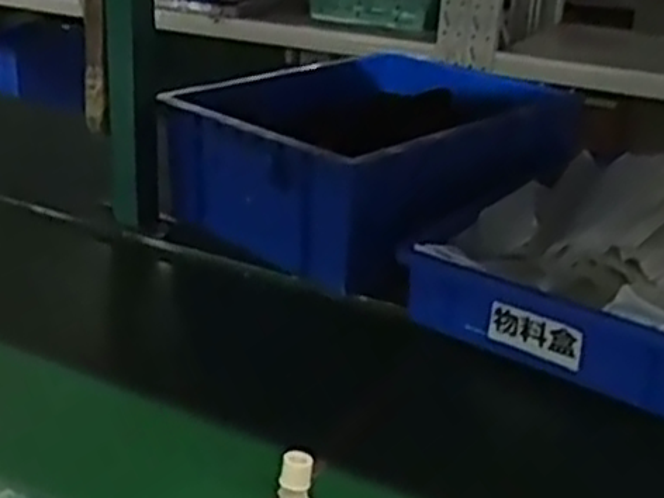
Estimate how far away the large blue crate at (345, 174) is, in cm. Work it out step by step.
Opposite edges: (169, 192), (577, 145)
True size ≈ 44.9 cm
Apparent size = √((577 − 169)² + (192 − 145)²) = 411 px
Focal length ≈ 950 px
Distance = focal length × true size / apparent size = 950 × 44.9 / 411 = 103.8 cm
